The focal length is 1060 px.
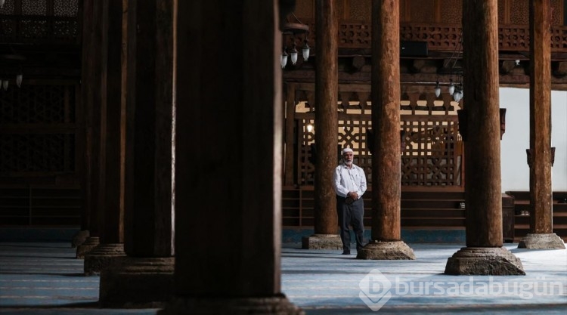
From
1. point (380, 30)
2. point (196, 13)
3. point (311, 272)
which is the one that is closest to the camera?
point (196, 13)

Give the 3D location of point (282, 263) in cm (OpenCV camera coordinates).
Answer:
(-1, 124, 1238)

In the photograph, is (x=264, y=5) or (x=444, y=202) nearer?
(x=264, y=5)

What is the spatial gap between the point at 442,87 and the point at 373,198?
929 cm

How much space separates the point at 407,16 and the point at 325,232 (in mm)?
7564

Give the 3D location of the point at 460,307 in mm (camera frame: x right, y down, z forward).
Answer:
(1147, 973, 6855)

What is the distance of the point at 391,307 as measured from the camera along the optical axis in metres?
6.96

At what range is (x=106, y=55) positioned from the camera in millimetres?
9648

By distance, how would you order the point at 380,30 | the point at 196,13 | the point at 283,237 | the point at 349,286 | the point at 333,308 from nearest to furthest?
the point at 196,13 < the point at 333,308 < the point at 349,286 < the point at 380,30 < the point at 283,237

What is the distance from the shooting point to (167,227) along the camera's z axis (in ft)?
22.0

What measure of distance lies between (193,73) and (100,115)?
7.61m

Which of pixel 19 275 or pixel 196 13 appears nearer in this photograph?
pixel 196 13

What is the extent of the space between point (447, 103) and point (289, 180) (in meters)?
3.63

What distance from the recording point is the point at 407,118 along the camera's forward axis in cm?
2158

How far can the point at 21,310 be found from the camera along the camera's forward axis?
21.6ft

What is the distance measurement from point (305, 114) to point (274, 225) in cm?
1713

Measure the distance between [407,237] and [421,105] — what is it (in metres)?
2.84

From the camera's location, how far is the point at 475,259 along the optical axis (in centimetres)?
984

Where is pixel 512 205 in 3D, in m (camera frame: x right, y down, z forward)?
(4.36, 0.92, 20.14)

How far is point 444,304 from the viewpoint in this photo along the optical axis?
7141 mm

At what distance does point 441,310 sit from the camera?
6.74 meters

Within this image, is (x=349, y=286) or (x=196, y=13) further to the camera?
(x=349, y=286)

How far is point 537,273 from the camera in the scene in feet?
34.4
